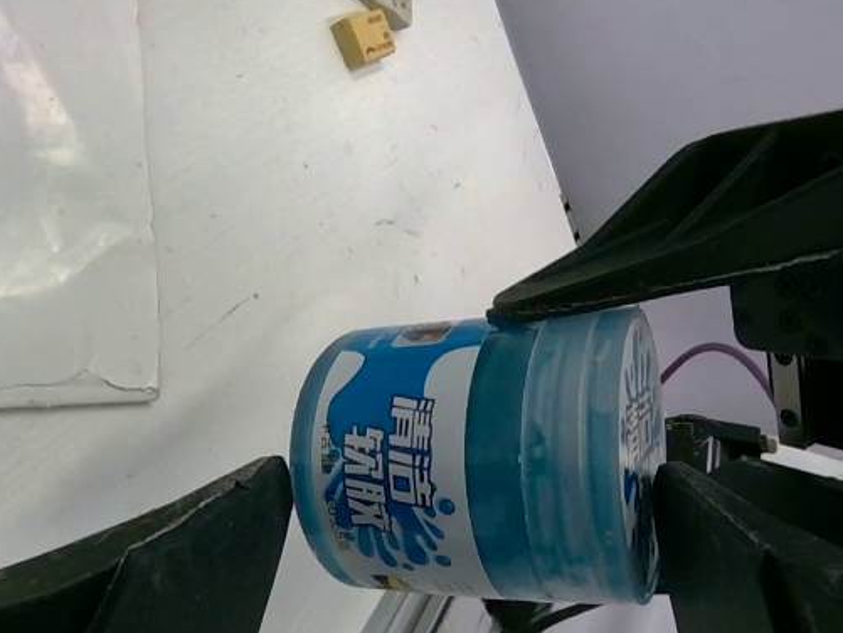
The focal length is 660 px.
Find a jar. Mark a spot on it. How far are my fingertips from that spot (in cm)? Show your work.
Where the fingertips would meet: pixel (468, 475), depth: about 14.9 cm
Jar: pixel (471, 455), depth: about 12.7 cm
Ahead = object depth - fingertip depth = 12.7 - 14.9 = -2.2 cm
Right of the fingertips: about 0.1 cm
Down from the fingertips: about -0.6 cm
Distance = sqrt(ahead^2 + right^2 + down^2) = sqrt((-2.2)^2 + 0.1^2 + (-0.6)^2) = 2.3 cm
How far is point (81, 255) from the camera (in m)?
0.209
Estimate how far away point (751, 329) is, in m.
0.186
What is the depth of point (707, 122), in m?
0.554
